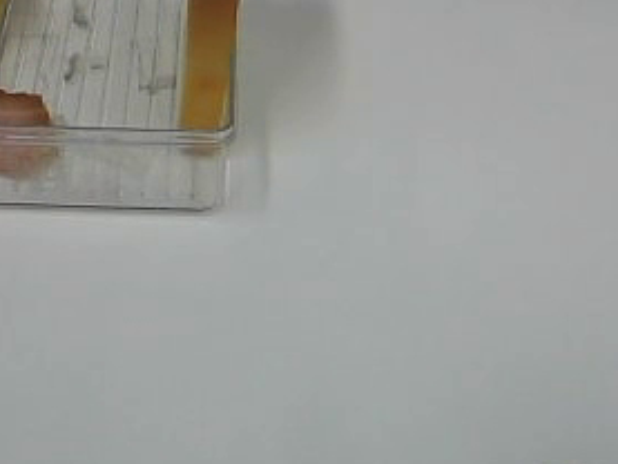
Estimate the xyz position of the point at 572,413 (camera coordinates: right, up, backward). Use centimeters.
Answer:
(9.6, -6.7, -42.1)

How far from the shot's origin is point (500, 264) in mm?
467

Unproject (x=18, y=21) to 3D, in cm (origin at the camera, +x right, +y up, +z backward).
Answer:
(-14.4, 10.5, -55.0)

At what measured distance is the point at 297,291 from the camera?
0.449 metres

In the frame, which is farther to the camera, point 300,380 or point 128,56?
point 128,56

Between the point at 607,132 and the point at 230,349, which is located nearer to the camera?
the point at 230,349

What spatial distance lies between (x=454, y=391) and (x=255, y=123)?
162mm

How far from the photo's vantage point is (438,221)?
0.480m

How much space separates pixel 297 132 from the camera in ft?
1.677

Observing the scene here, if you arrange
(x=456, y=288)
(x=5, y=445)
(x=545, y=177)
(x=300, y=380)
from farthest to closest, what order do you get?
(x=545, y=177) → (x=456, y=288) → (x=300, y=380) → (x=5, y=445)

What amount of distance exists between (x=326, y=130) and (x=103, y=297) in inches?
5.38

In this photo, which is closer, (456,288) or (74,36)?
(456,288)

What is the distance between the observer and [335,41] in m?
0.556

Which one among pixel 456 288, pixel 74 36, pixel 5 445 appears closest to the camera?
pixel 5 445

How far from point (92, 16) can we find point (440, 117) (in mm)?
180

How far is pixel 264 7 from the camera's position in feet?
1.868

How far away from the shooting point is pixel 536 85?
543 mm

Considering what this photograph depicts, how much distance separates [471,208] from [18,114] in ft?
0.638

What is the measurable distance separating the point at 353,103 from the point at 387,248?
0.294 feet

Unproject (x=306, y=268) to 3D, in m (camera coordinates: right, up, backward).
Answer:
(-0.001, -0.015, -0.457)

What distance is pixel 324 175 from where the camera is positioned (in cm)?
49.4

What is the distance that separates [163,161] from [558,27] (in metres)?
0.230

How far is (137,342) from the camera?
0.426 metres
